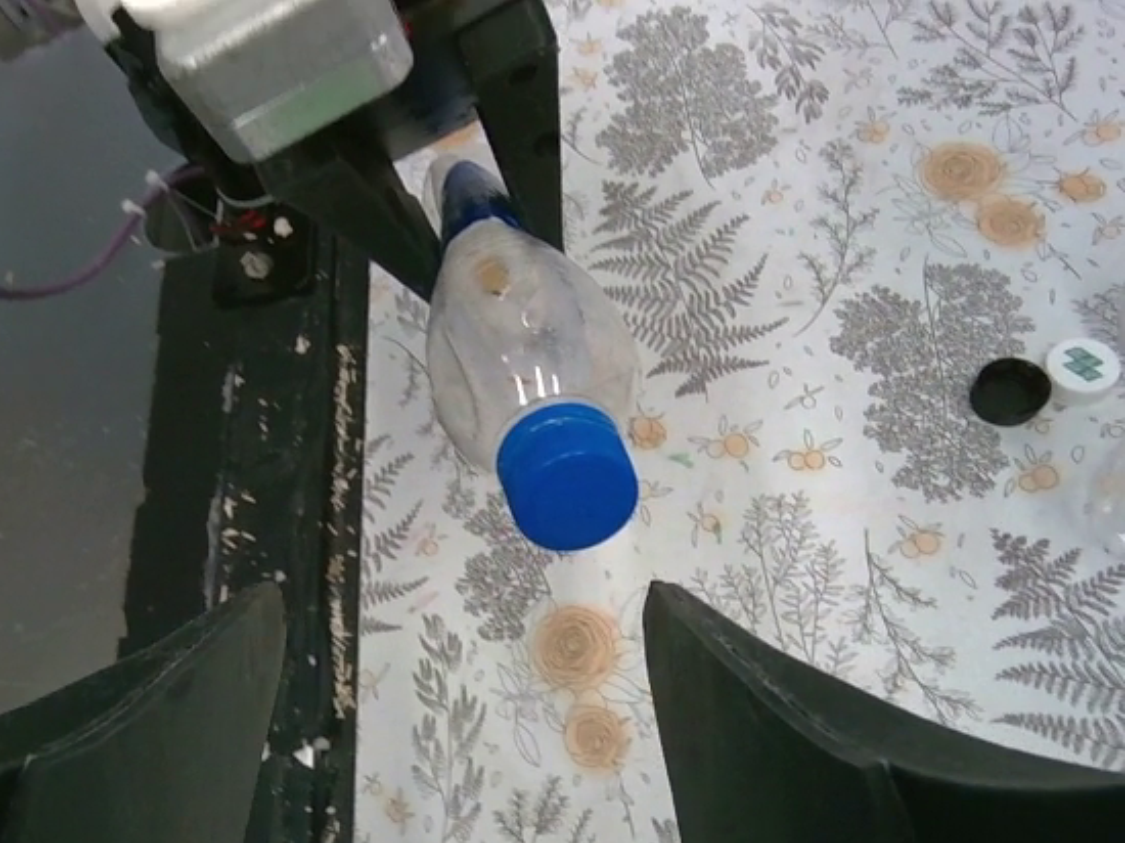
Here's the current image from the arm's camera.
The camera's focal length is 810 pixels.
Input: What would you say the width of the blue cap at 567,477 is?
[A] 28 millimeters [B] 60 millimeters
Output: A
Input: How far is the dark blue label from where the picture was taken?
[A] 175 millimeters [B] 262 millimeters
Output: B
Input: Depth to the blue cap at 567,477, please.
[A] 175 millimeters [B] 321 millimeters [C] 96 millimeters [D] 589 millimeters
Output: A
